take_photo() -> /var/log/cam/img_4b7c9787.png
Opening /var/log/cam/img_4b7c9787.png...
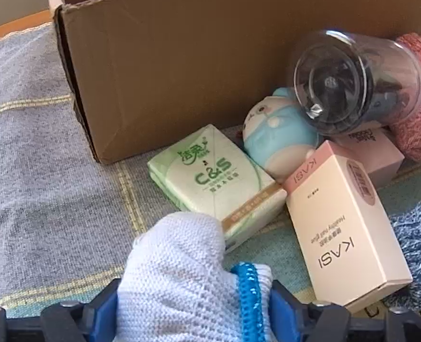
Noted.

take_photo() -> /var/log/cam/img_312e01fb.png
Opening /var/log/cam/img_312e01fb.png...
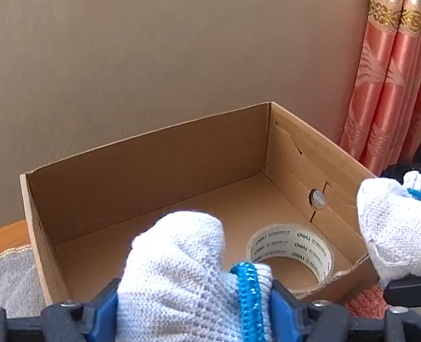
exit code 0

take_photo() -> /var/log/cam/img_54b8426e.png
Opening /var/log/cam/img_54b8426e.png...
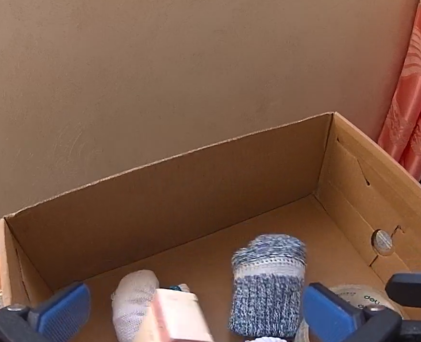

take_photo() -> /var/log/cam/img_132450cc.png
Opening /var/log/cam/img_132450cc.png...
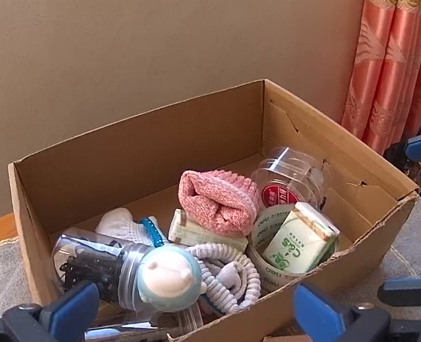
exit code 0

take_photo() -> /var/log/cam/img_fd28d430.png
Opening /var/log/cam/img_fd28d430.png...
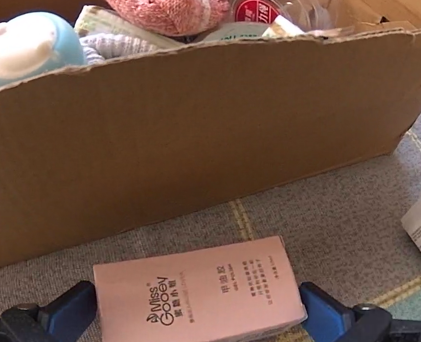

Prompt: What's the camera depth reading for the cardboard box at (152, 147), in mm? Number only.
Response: 120

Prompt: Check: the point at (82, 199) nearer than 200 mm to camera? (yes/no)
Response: yes

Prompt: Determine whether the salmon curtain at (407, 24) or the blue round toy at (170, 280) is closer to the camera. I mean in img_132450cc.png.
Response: blue round toy

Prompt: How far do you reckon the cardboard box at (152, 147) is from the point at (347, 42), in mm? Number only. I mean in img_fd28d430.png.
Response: 75

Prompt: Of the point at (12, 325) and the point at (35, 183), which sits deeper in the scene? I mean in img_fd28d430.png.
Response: point at (35, 183)

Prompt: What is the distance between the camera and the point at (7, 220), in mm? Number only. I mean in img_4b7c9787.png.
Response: 182

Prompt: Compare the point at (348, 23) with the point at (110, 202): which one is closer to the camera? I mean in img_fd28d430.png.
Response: point at (110, 202)

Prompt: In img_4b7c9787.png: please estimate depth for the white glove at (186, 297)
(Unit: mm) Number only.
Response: 116

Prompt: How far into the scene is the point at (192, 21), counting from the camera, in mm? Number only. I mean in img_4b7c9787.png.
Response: 158

